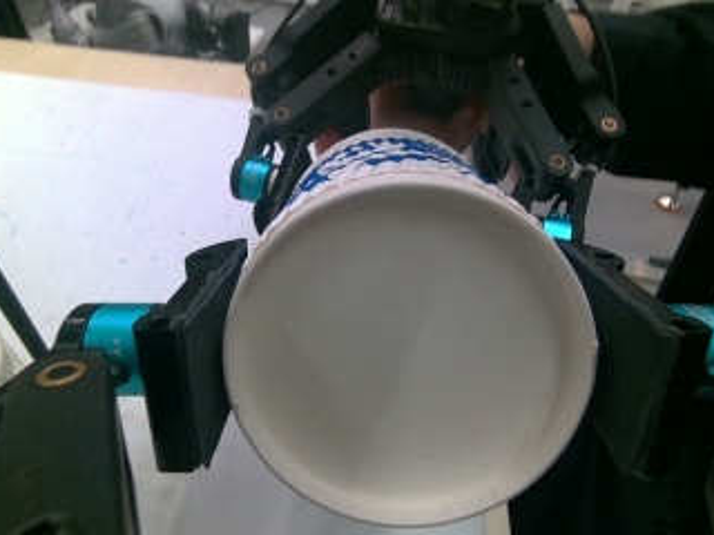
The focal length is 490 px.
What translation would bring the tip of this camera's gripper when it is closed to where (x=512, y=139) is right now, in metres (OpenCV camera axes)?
(0.043, -0.051, 0.051)

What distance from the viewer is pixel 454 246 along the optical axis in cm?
7.5

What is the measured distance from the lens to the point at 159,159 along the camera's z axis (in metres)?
0.392

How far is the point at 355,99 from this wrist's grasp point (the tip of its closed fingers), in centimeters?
9.3

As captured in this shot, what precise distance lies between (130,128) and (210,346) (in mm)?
408

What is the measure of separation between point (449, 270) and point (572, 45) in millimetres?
126

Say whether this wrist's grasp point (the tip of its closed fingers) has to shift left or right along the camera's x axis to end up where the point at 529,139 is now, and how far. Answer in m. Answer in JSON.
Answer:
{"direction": "right", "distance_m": 0.047}

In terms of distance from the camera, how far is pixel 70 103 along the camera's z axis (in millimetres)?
443

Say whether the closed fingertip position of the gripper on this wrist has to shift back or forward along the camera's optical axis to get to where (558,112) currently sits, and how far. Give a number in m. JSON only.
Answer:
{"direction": "forward", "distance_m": 0.053}

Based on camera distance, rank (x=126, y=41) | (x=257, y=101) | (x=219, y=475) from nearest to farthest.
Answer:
(x=257, y=101) → (x=219, y=475) → (x=126, y=41)

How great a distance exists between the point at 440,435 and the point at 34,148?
0.434 m

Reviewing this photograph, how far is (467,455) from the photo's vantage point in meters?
0.080

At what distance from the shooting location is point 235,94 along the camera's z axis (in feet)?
1.601

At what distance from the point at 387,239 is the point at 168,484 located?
0.200 meters

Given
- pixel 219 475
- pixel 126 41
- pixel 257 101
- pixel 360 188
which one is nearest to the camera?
pixel 360 188

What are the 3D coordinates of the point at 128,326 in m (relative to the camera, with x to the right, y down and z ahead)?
(-0.038, 0.010, 0.080)

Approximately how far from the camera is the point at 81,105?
1.446ft

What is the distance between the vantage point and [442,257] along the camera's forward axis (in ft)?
0.246

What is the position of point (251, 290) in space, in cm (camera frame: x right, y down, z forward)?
(-1.7, 0.4, 7.7)

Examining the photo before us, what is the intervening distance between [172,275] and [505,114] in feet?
0.748

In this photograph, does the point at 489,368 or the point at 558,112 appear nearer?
the point at 489,368

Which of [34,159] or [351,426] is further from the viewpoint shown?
[34,159]

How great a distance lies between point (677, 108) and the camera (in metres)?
0.287

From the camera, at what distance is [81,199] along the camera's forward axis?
0.352 metres

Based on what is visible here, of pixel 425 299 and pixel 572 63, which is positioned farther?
pixel 572 63

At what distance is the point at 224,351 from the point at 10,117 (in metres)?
0.466

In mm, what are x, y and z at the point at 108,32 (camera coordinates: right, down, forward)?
(-908, -859, 1750)
